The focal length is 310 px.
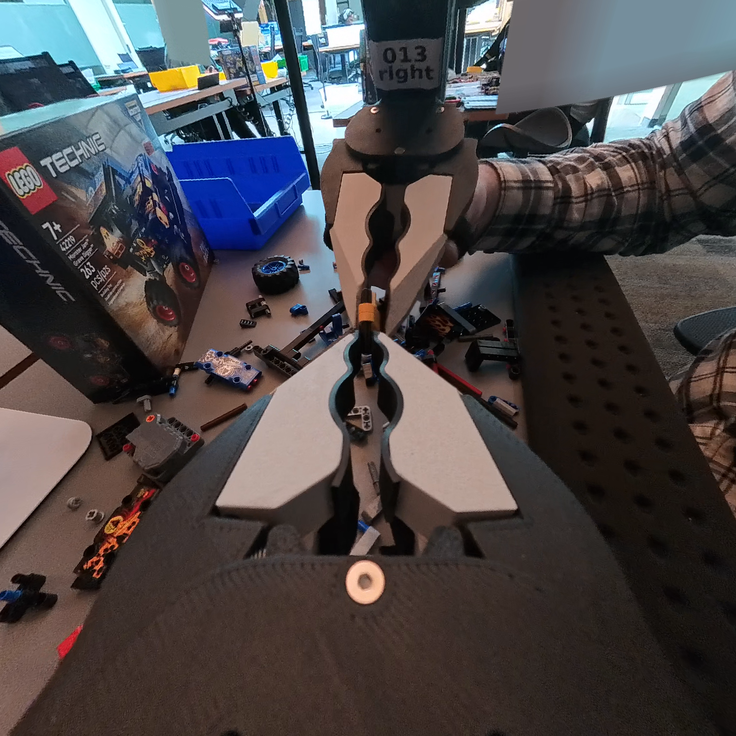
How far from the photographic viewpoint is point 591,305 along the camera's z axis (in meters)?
0.284

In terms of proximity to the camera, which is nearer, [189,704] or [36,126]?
[189,704]

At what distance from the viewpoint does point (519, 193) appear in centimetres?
27.9

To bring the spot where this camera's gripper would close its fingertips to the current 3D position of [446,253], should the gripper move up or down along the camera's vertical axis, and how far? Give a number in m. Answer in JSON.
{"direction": "up", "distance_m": 0.057}

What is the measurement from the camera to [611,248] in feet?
1.060

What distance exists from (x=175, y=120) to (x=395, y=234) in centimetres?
252.3

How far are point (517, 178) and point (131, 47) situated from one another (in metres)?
7.294

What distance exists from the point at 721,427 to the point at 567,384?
4.33 inches

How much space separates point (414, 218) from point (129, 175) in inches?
11.56

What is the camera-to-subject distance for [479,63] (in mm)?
2010

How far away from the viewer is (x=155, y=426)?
235 mm

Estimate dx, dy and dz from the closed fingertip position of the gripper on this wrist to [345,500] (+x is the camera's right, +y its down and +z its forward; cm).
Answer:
(-1.5, 10.3, 5.2)

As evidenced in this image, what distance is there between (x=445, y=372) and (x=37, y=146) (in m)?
0.324

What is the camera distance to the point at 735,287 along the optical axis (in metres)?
1.355

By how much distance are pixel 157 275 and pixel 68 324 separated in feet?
0.308

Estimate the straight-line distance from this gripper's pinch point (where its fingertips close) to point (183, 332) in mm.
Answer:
271

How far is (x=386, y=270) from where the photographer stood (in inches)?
8.36

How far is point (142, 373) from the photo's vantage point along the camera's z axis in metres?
0.277

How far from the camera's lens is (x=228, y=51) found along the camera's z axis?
224.1 cm

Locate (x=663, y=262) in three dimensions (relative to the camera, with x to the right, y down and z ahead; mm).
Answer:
(1461, -524, 1526)

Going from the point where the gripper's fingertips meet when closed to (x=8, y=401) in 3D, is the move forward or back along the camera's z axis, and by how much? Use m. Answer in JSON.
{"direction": "forward", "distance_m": 0.150}

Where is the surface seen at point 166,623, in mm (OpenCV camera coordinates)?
(-29, 37, 45)

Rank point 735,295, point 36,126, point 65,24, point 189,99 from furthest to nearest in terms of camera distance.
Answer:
point 65,24 > point 189,99 > point 735,295 > point 36,126

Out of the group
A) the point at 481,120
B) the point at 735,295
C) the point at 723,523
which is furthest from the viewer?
the point at 735,295

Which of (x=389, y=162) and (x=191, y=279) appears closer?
(x=389, y=162)

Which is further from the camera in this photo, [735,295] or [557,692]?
[735,295]

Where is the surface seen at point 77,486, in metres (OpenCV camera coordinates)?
(-0.221, 0.090, 0.234)
